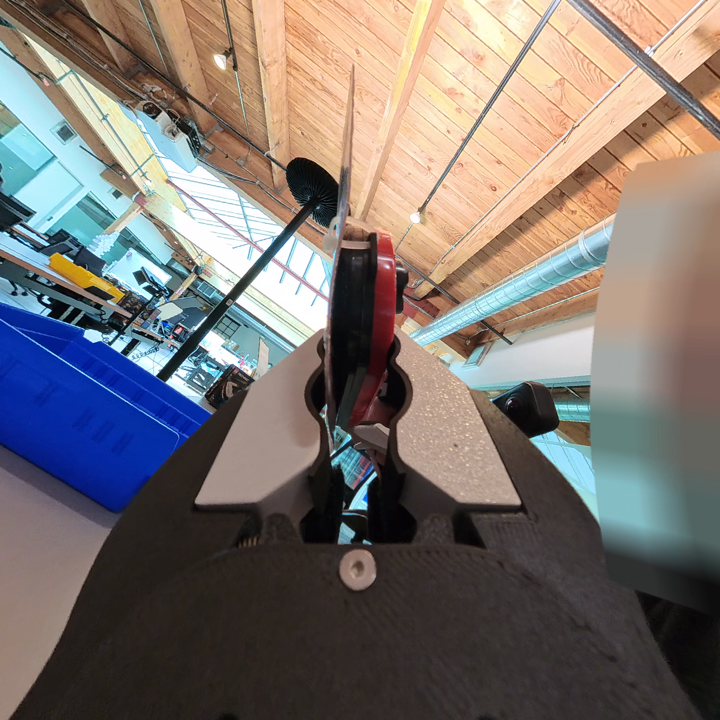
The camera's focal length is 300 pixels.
pixel [6, 413] camera distance = 0.31 metres.
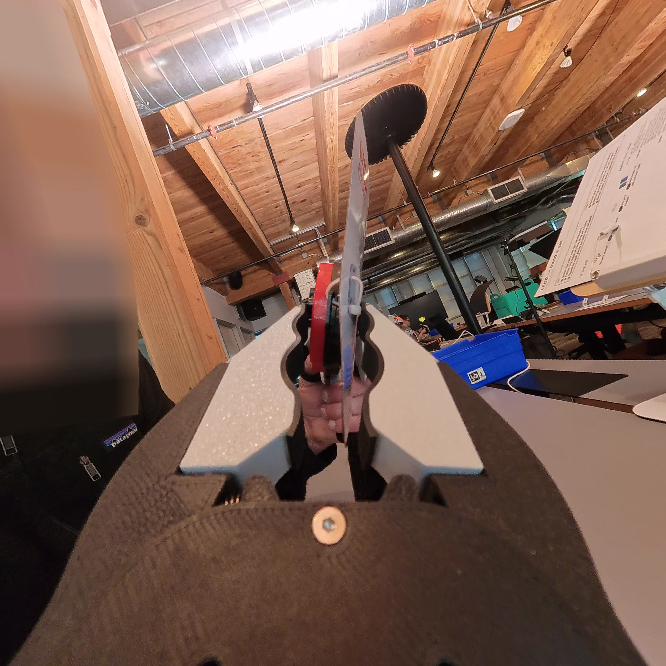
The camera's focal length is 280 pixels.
pixel [544, 379] camera distance = 0.59 metres.
